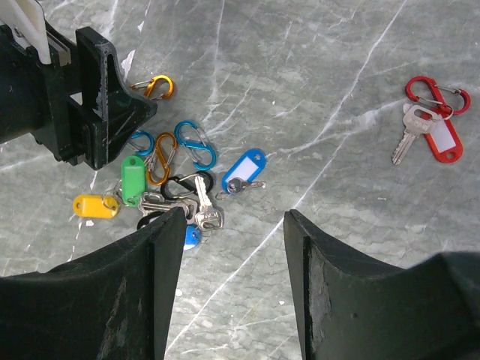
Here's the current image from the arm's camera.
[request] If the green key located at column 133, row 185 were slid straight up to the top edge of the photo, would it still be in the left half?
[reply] yes
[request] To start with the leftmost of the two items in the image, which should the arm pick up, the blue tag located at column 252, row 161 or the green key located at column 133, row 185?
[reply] the green key
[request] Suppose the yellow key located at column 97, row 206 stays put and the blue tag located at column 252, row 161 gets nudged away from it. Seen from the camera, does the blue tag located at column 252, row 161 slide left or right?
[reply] right
